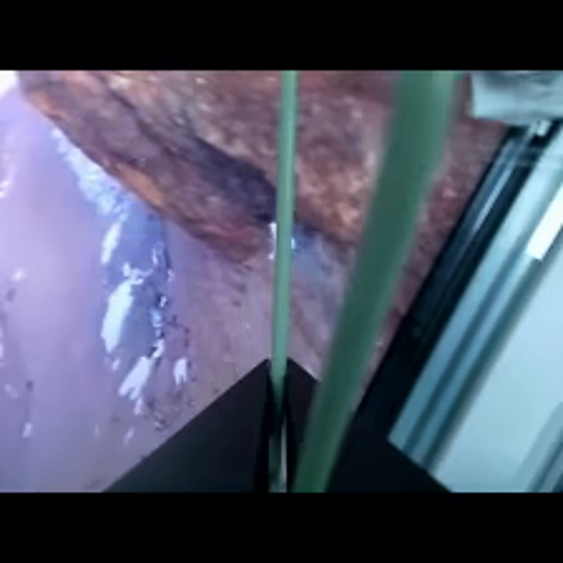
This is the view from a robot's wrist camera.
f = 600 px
i need the depth for point (431, 355)
Answer in centimeters. About 42.3 cm
30 cm — is point (436, 227) closer than that to the camera? No
Q: distance between point (428, 229) and point (513, 144)? Answer in centimeters. About 7.8 cm
How far does point (446, 418) sit from point (363, 99)? Answer in centimeters. About 22.7 cm
What's the distance from my viewpoint to point (36, 139)? Answer in centimeters. About 38.9 cm
